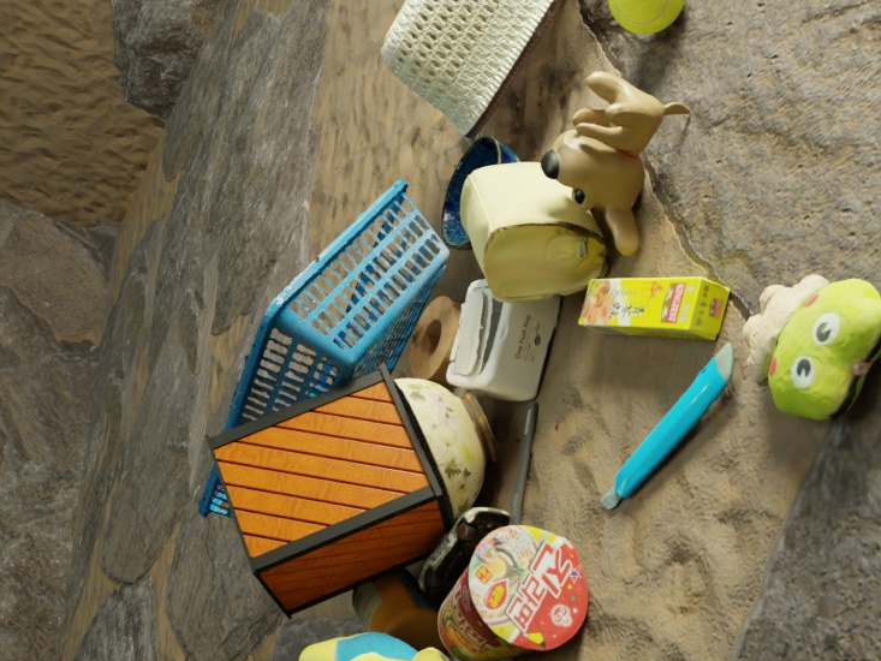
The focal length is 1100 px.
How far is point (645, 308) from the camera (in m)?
0.84
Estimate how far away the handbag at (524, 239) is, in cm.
96.2
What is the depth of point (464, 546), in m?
0.98
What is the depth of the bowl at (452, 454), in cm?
101.6
